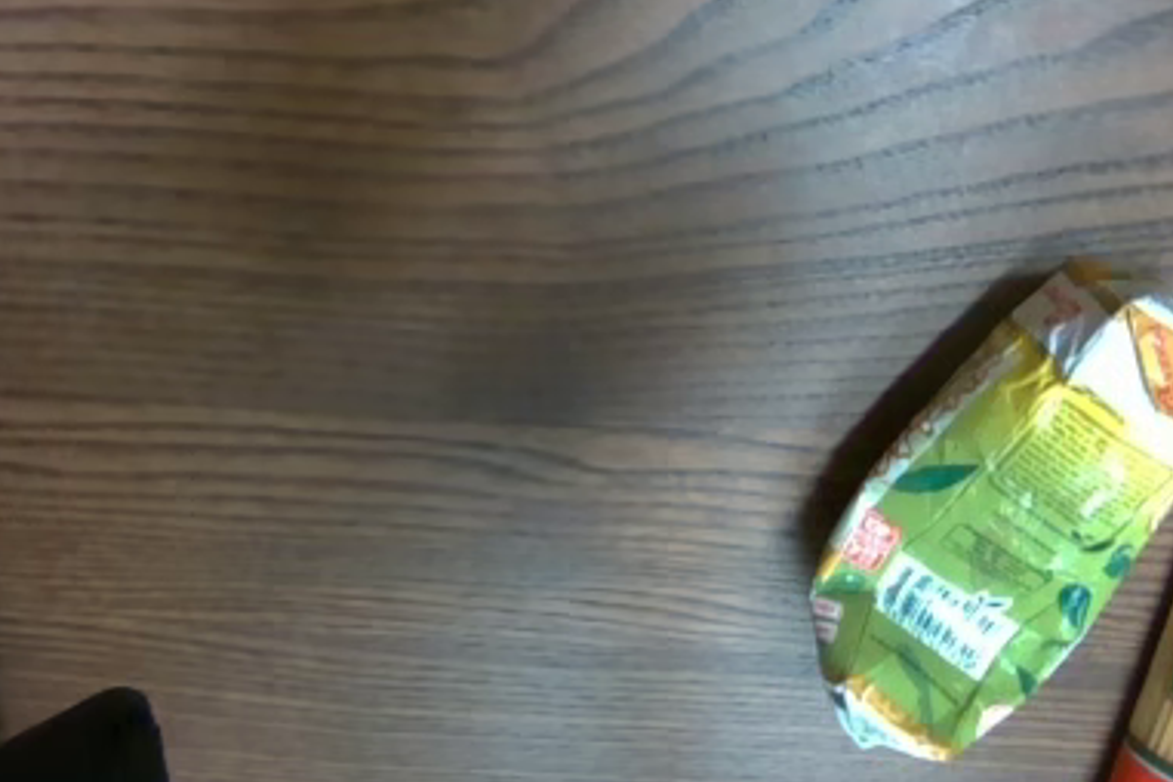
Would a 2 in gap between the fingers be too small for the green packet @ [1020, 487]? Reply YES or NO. YES.
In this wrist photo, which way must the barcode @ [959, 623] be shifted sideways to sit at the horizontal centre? left
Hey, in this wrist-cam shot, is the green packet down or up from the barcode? up
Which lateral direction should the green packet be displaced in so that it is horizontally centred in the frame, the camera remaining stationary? left
